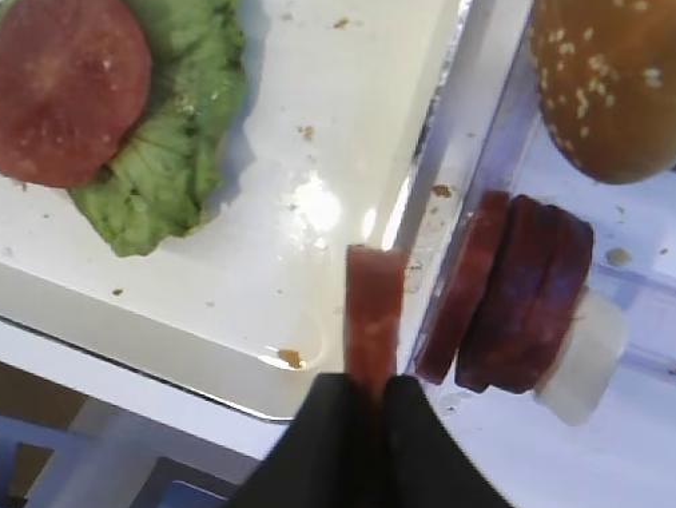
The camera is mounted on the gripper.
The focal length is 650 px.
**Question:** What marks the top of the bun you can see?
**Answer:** It's dotted with small, pale sesame seeds.

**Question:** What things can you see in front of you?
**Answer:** I can see a shiny tray, lettuce with a round red slice on it, a sesame bun, some reddish slices, a white piece beside them, scattered crumbs and my dark gripper holding a reddish piece.

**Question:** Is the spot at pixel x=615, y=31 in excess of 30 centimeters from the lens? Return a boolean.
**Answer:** False

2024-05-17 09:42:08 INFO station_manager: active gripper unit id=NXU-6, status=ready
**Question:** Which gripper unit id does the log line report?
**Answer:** NXU-6

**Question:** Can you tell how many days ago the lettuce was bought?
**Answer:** No, I can't tell from the photo when the lettuce was bought.

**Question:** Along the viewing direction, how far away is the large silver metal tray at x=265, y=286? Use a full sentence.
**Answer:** In camera coordinates, the large silver metal tray at x=265, y=286 has a depth of 26.1 centimeters.

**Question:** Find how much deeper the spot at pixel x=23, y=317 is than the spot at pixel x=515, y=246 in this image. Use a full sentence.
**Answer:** From the viewpoint, the spot at pixel x=23, y=317 is farther than the spot at pixel x=515, y=246 by approximately 8.7 centimeters.

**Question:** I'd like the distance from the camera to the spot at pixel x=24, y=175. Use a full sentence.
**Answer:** Looking through the camera, the spot at pixel x=24, y=175 is about 23.9 centimeters away.

